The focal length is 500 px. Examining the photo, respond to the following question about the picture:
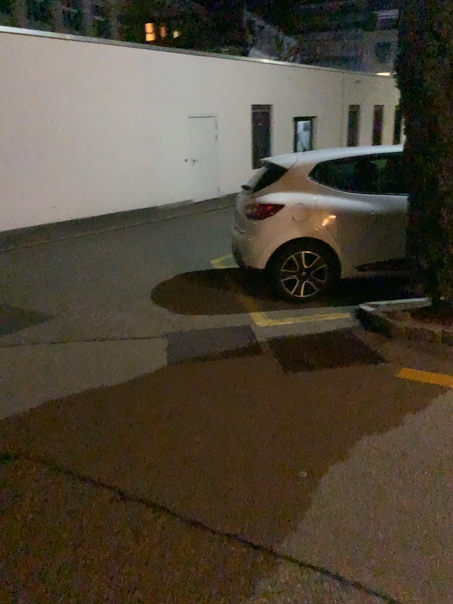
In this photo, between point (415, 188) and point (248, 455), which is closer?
point (248, 455)

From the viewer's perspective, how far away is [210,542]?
1.93m

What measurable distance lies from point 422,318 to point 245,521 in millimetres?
2440

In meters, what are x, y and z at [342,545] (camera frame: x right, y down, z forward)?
(0.44, 0.93, 1.87)

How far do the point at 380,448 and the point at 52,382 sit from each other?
2182mm

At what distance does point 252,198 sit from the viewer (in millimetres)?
4785

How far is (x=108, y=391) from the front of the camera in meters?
3.24

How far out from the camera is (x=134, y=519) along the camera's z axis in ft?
6.84

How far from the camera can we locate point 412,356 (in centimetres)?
346

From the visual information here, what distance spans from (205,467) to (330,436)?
665 millimetres

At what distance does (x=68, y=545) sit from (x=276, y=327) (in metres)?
2.50

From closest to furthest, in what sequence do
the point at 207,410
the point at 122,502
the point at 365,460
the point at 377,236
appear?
1. the point at 122,502
2. the point at 365,460
3. the point at 207,410
4. the point at 377,236

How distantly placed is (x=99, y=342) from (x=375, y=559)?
282cm

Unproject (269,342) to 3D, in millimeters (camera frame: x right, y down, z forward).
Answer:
(334, 359, 3855)

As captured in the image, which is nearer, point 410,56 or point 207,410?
point 207,410

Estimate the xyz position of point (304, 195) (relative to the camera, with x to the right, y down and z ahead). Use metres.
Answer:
(0.73, -0.92, 4.65)

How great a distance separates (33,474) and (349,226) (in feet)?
11.0

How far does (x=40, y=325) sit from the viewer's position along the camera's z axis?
453 centimetres

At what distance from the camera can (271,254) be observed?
4656 mm

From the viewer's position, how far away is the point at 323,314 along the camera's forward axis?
14.5 ft

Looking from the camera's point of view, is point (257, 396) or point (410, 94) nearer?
point (257, 396)

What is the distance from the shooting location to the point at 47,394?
3268 millimetres

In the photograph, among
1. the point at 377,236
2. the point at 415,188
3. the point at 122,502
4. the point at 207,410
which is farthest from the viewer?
the point at 377,236
